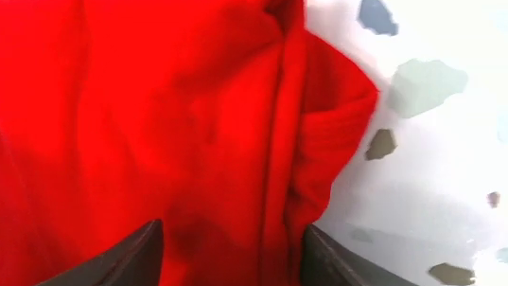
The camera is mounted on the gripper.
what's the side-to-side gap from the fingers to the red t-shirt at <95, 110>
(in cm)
left by 6 cm
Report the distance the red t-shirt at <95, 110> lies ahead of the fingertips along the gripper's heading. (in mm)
approx. 43 mm
